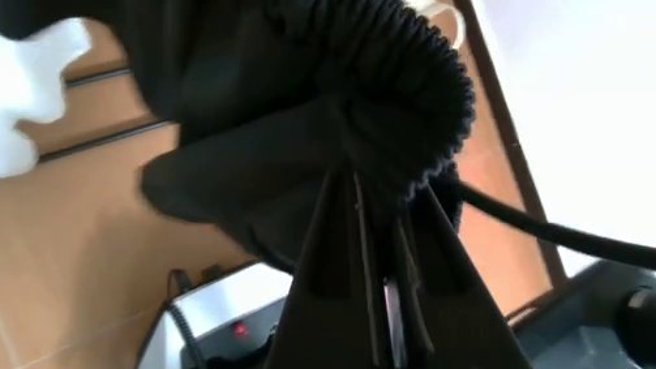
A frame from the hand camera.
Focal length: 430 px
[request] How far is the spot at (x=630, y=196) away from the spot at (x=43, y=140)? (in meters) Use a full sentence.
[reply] Going straight from the spot at (x=630, y=196) to the spot at (x=43, y=140) covers 1.641 m.
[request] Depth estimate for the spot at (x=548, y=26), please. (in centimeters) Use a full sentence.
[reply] Relative to the camera, the spot at (x=548, y=26) sits at a depth of 129.5 cm.
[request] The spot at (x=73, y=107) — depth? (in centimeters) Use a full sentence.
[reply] Relative to the camera, the spot at (x=73, y=107) sits at a depth of 111.1 cm.
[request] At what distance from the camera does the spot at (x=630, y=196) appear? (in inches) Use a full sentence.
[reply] From the lens, the spot at (x=630, y=196) is about 49.2 in away.
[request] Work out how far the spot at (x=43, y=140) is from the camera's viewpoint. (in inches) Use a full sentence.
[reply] The camera is separated from the spot at (x=43, y=140) by 42.6 in.
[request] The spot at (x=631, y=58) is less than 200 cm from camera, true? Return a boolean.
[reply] True
